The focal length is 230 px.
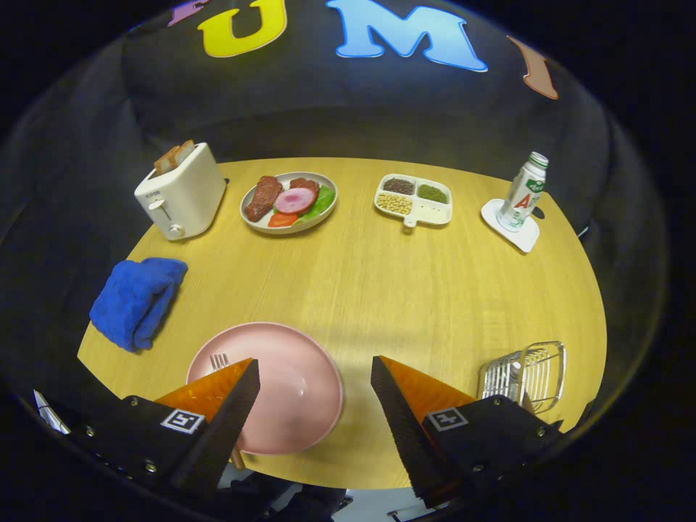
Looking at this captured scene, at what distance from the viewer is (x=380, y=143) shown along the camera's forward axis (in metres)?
0.546

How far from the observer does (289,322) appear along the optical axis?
0.999 feet

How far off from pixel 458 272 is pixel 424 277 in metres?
0.063

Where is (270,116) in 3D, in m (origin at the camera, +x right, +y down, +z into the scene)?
(-0.189, -0.446, 0.481)

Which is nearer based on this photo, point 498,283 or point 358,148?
point 498,283

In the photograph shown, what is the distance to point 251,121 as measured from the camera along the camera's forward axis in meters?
0.493

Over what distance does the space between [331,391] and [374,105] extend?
638mm

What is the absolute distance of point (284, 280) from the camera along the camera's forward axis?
0.350 meters

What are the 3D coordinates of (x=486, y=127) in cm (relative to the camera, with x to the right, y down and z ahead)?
(36.8, -38.5, 41.0)

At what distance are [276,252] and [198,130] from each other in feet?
1.868

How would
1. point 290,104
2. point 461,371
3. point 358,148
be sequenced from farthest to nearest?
point 358,148 > point 290,104 > point 461,371

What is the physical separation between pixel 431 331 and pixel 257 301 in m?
0.256

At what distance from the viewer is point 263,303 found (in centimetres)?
32.3

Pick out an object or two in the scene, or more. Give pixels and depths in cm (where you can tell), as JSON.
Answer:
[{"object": "shallow round pink plate", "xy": [284, 388], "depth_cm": 23.6}, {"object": "white coaster", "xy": [525, 238]}, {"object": "silver metal fork", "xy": [219, 359], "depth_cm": 24.7}, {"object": "crumpled blue cloth", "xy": [136, 301], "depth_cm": 23.4}, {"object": "round pale-wood table", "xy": [400, 290], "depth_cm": 33.8}, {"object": "silver wire cutlery holder", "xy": [528, 376]}]

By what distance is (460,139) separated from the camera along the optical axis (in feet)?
1.549

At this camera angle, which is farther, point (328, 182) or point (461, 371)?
point (328, 182)

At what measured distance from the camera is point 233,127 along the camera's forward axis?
0.508 m

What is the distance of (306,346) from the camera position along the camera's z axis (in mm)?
258
